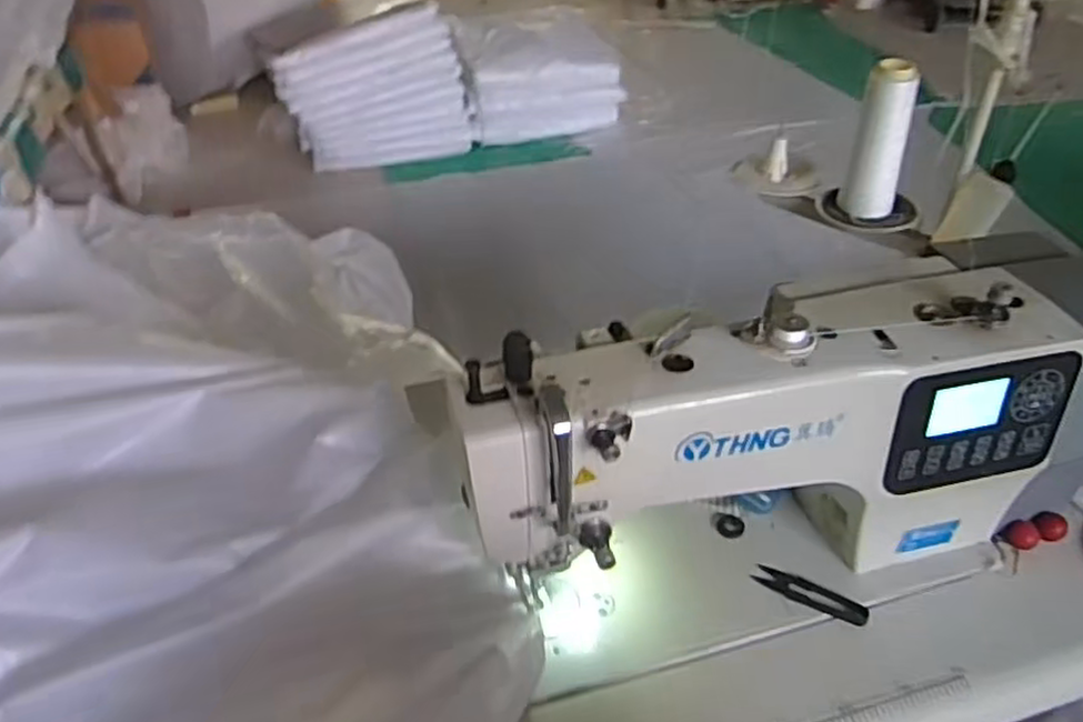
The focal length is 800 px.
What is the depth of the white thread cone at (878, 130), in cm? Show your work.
Edge pixels: (896, 57), (860, 224)
True span: about 19.8 cm
Apparent span = sqrt((896 - 860)^2 + (224 - 57)^2) = 171 px
Depth = focal length * true span / apparent span = 800 * 19.8 / 171 = 92.6 cm
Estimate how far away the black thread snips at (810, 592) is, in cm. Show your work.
Edge pixels: (754, 573), (868, 622)
True span: about 10.5 cm
Apparent span = sqrt((868 - 754)^2 + (622 - 573)^2) = 124 px
Depth = focal length * true span / apparent span = 800 * 10.5 / 124 = 67.7 cm
